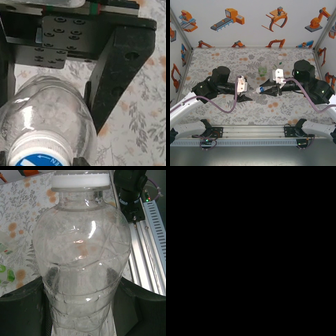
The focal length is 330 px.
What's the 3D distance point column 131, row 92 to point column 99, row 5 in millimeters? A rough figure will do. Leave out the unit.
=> 515
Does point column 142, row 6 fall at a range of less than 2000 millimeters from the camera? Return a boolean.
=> True
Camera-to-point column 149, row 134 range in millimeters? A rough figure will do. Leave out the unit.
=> 645
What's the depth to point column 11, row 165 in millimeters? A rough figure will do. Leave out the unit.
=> 133
